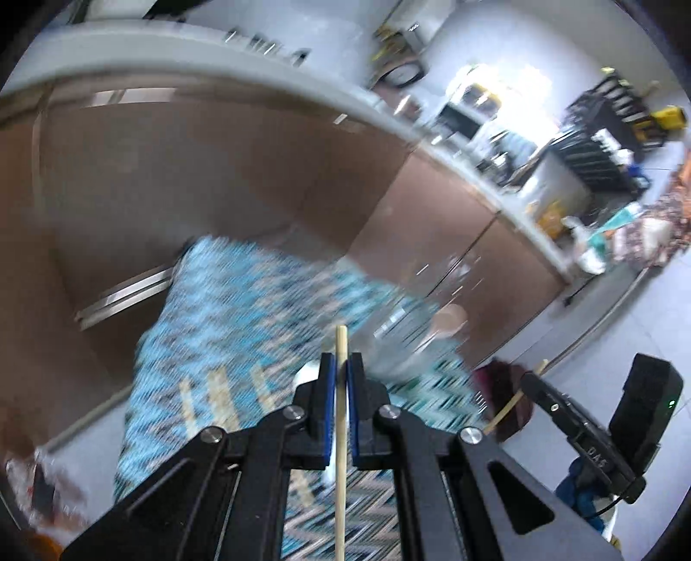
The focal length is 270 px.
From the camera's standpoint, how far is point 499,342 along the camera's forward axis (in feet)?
3.654

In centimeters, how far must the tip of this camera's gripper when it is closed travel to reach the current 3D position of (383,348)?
24.6

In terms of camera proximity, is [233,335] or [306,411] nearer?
[306,411]

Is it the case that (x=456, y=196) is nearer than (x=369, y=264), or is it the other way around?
(x=456, y=196)

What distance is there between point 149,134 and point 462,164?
41.46 inches

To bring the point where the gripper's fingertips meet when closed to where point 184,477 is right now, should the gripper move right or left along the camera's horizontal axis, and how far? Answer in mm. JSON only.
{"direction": "left", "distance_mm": 43}

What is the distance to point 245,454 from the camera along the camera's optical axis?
61 mm

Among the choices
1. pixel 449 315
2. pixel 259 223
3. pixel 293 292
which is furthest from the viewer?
pixel 259 223

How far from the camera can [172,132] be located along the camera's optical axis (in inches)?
9.20

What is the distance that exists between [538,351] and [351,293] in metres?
0.848

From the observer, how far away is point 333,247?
1.114m

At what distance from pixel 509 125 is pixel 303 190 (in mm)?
1477

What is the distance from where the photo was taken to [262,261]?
472mm

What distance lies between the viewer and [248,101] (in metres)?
0.290

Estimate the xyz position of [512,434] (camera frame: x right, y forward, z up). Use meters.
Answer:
(0.605, 0.697, -0.509)

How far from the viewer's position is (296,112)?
381 millimetres

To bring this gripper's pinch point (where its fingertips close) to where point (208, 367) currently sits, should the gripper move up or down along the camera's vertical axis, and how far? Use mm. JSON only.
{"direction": "down", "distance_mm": 61}

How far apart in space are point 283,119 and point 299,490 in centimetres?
53.9

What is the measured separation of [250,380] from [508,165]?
152.9 centimetres

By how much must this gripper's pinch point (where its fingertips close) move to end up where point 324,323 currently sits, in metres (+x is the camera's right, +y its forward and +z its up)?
(-0.030, 0.314, -0.019)

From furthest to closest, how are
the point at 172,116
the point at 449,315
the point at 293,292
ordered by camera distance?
1. the point at 293,292
2. the point at 449,315
3. the point at 172,116

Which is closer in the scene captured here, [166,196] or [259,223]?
[166,196]

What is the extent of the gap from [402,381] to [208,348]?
314mm

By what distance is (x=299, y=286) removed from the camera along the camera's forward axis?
0.474 meters

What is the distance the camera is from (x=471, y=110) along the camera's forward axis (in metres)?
1.157

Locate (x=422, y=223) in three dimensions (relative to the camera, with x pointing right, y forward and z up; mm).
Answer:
(350, 1097, 296)

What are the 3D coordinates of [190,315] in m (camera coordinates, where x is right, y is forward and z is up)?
(-0.214, 0.331, -0.034)
